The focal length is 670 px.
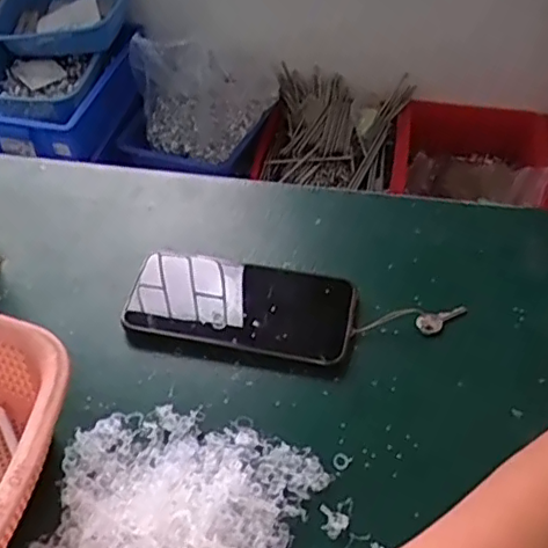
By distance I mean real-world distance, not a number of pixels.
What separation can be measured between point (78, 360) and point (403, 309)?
232 millimetres

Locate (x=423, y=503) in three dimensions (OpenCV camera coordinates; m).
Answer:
(0.089, 0.136, 0.398)

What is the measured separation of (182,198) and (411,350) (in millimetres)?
225

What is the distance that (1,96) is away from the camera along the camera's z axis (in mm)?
1338

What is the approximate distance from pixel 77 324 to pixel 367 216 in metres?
0.241

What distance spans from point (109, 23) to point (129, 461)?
115.8cm

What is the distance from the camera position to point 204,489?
379mm

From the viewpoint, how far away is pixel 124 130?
138.0cm

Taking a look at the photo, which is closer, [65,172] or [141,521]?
[141,521]

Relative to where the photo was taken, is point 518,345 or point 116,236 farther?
point 116,236

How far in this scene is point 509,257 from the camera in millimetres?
511

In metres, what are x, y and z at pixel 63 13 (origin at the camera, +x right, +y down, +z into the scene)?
(-0.423, -0.522, 1.359)

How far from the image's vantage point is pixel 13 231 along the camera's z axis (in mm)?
543

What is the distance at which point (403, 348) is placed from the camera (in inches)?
18.51

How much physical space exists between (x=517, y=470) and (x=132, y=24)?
1.271 metres

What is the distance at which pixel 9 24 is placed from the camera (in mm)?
1391

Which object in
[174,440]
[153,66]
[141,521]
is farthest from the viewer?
[153,66]

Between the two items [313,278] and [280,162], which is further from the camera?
[280,162]

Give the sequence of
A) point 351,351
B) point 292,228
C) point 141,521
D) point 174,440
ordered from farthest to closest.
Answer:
point 292,228 → point 351,351 → point 174,440 → point 141,521

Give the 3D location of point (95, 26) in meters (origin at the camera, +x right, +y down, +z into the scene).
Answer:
(-0.358, -0.497, 1.361)

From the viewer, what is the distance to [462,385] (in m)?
0.450

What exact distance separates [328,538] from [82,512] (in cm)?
14.3

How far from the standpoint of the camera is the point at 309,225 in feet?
1.769
